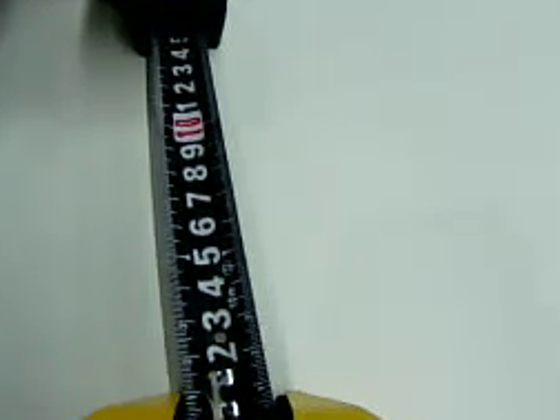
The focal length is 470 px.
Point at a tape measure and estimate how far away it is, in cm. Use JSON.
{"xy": [212, 323], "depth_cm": 12.5}
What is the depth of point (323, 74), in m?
0.193
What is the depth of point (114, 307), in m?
0.142
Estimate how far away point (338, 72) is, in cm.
19.4
